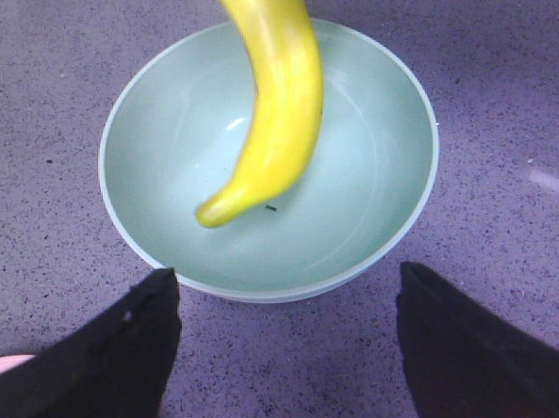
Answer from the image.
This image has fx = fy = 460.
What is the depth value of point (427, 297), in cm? Point (427, 297) sits about 9.7 centimeters away.
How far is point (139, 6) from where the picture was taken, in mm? I'd say 460 millimeters.
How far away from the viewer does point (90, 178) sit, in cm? About 37.0 centimeters from the camera.
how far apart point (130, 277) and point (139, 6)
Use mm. 283 millimeters
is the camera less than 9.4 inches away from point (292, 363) no
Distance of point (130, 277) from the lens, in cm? Point (130, 277) sits about 33.2 centimeters away.
